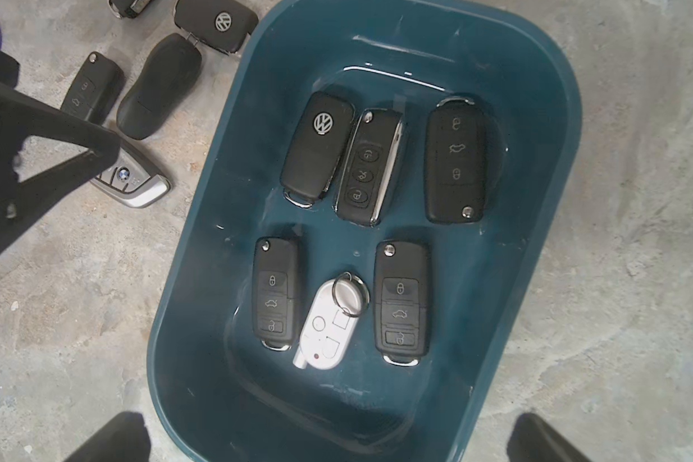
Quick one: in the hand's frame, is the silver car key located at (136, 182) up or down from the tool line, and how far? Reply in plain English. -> For the arm to point straight at the silver car key located at (136, 182), its up/down shift in the gripper's own frame is 2.2cm down.
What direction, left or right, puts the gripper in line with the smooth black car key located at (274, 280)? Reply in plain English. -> Hmm, left.
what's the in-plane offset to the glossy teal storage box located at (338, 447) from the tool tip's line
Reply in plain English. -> Move 0.8cm right and 14.0cm down to align with the glossy teal storage box.
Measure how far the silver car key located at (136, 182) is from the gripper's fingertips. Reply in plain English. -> roughly 25.2cm
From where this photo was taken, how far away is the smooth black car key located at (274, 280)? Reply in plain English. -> I'd estimate 24.2cm.
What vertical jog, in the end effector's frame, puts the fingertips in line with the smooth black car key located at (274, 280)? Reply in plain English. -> The up/down move of the end effector in its own frame that lines it up with the smooth black car key located at (274, 280) is 5.7cm down.
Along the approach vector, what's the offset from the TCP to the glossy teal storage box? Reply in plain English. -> 8.8cm.
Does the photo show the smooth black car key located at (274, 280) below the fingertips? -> No.
